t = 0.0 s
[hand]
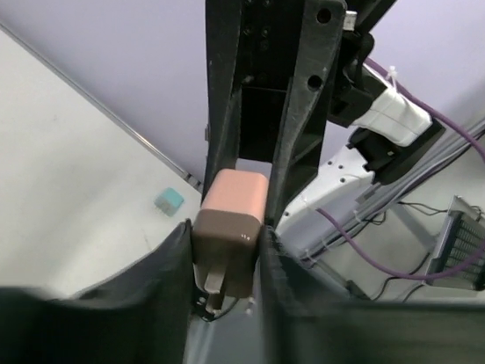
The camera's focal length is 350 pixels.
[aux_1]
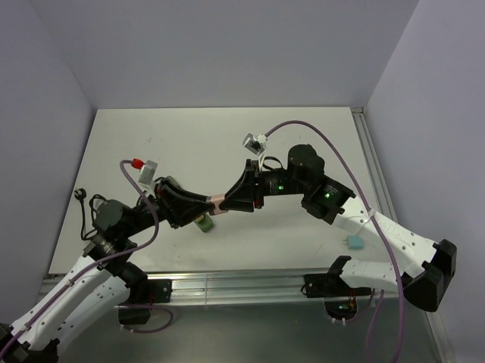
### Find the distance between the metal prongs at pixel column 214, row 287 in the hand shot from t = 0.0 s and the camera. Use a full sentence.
From the lens, the metal prongs at pixel column 214, row 287 in the hand shot from t = 0.0 s is about 13.3 cm away.

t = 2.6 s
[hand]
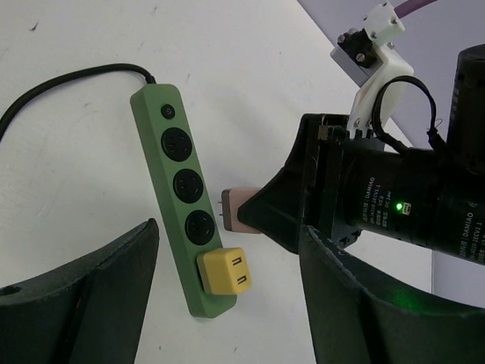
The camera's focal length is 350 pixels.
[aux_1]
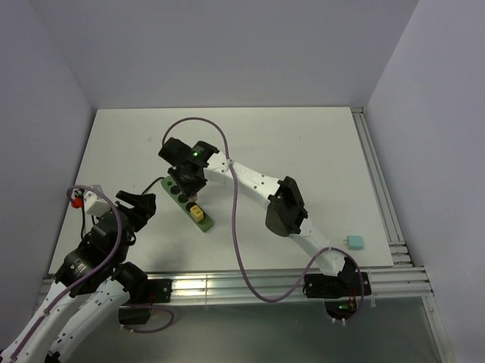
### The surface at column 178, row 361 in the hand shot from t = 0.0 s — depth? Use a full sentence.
The distance between the lens and the surface at column 178, row 361 in the hand shot from t = 0.0 s is 10.1 cm.

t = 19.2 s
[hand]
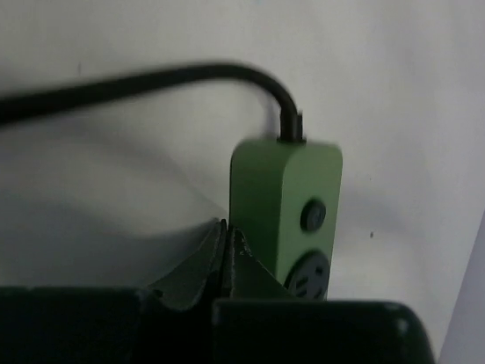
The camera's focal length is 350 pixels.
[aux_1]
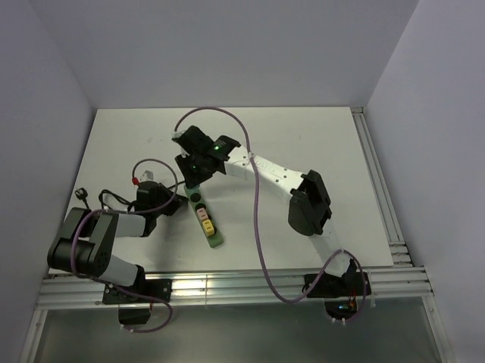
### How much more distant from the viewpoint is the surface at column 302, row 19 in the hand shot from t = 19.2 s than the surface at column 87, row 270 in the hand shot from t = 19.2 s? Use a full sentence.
The depth of the surface at column 302, row 19 in the hand shot from t = 19.2 s exceeds that of the surface at column 87, row 270 in the hand shot from t = 19.2 s by 5.3 cm.

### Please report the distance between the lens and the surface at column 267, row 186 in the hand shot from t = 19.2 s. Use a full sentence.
Looking through the camera, the surface at column 267, row 186 in the hand shot from t = 19.2 s is about 13.5 cm away.

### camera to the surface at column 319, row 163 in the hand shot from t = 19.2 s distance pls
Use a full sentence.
The picture puts the surface at column 319, row 163 in the hand shot from t = 19.2 s at a depth of 14.5 cm.

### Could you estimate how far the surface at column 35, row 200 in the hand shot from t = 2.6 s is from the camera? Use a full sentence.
The depth at the surface at column 35, row 200 in the hand shot from t = 2.6 s is 28.7 cm.

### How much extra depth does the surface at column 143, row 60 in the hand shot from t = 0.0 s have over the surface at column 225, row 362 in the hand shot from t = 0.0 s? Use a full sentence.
From the viewpoint, the surface at column 143, row 60 in the hand shot from t = 0.0 s is farther than the surface at column 225, row 362 in the hand shot from t = 0.0 s by approximately 25.3 cm.

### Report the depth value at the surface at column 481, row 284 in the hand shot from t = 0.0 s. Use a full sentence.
The surface at column 481, row 284 in the hand shot from t = 0.0 s has a depth from the camera of 85.9 cm.

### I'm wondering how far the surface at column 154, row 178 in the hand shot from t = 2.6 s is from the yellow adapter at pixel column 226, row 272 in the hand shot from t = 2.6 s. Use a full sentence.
From the yellow adapter at pixel column 226, row 272 in the hand shot from t = 2.6 s to the surface at column 154, row 178 in the hand shot from t = 2.6 s it is 12.5 cm.

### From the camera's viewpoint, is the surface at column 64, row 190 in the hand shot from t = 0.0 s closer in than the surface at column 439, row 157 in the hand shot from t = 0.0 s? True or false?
True

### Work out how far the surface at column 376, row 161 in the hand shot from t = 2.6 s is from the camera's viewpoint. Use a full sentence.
The depth at the surface at column 376, row 161 in the hand shot from t = 2.6 s is 22.1 cm.

